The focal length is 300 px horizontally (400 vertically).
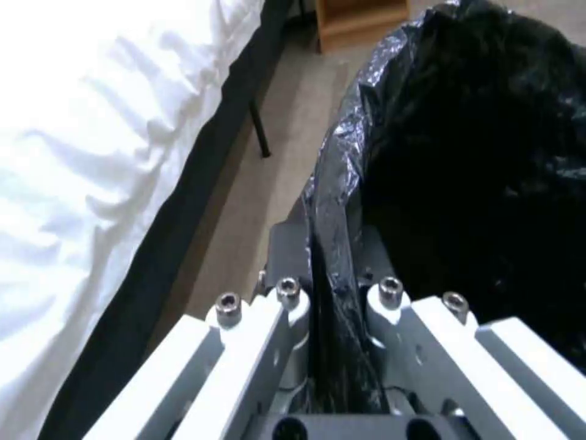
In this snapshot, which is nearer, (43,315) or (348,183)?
(348,183)

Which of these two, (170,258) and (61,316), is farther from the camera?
(170,258)

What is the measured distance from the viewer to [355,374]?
86 mm

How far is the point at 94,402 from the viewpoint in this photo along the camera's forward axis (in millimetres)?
348

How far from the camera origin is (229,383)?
64 millimetres

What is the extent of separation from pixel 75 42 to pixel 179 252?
274 millimetres

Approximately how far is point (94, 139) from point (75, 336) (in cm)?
15.3

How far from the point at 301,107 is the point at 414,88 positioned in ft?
3.546

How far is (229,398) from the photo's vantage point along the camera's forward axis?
0.061m

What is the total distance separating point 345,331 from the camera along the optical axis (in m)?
0.087

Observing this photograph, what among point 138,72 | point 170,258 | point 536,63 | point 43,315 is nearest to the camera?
point 536,63

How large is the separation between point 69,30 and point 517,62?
15.64 inches

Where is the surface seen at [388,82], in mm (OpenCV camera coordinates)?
(41, -43, 126)

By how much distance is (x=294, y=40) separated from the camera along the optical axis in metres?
1.636

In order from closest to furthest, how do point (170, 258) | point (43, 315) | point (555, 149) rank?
point (555, 149)
point (43, 315)
point (170, 258)

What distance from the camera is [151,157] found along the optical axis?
1.319ft

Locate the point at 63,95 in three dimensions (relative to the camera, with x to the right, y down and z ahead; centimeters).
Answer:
(-22.7, -9.2, 29.5)

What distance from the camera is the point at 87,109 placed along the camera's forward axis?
31.4 centimetres

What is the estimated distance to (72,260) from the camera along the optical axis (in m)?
0.288

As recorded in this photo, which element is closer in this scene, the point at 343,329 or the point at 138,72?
the point at 343,329

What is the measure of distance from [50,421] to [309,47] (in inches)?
59.46

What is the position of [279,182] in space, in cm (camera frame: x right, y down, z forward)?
(-3.9, -8.7, 95.6)

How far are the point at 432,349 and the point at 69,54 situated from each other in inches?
15.23
